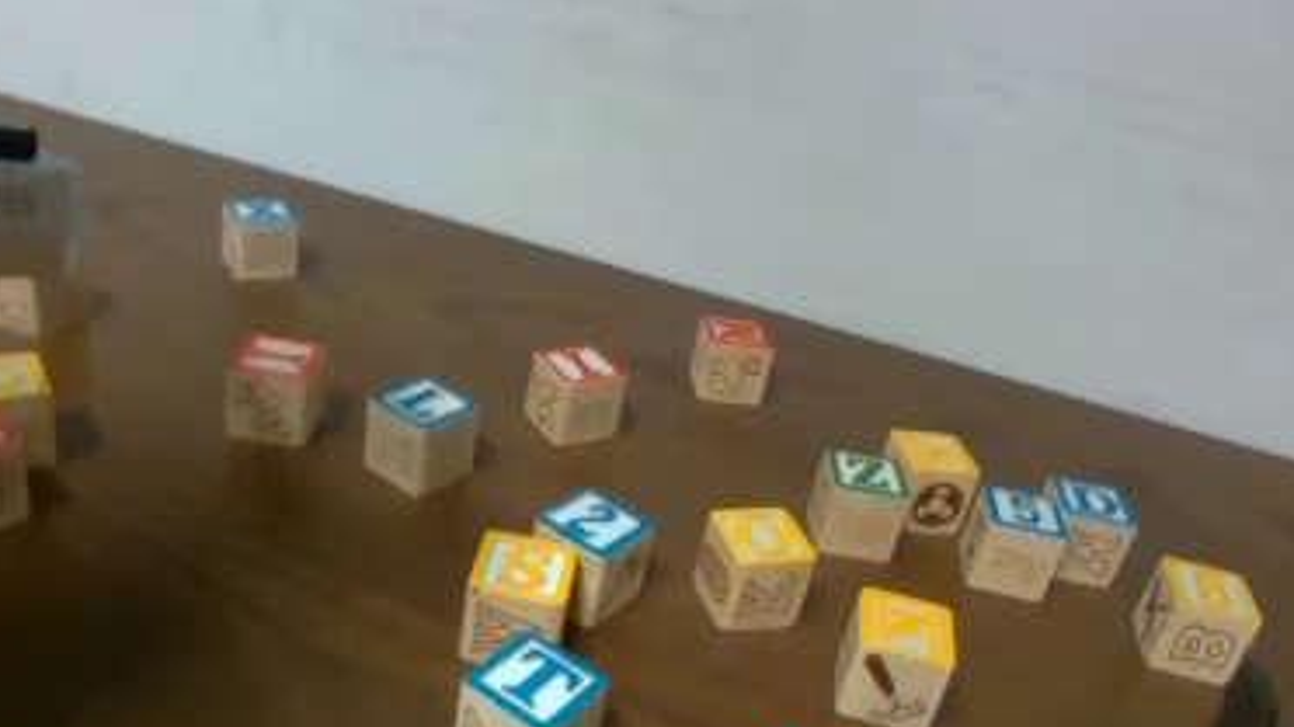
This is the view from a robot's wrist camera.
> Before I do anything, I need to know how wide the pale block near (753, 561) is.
3.9 centimetres
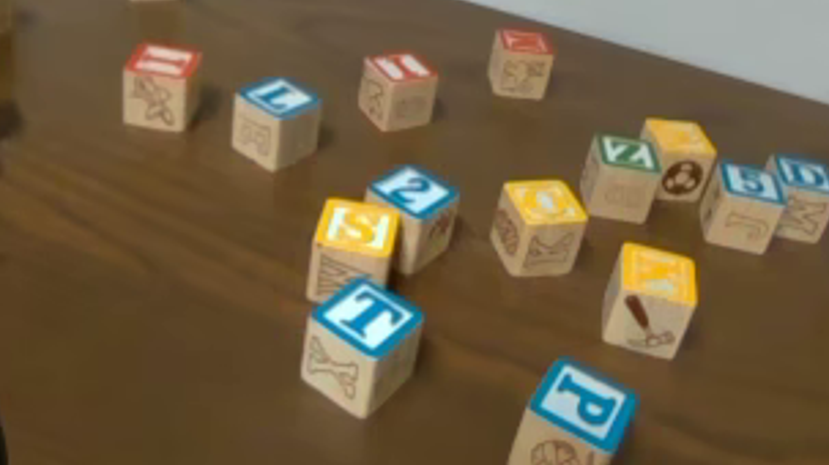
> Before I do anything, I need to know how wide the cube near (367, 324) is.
4.1 centimetres
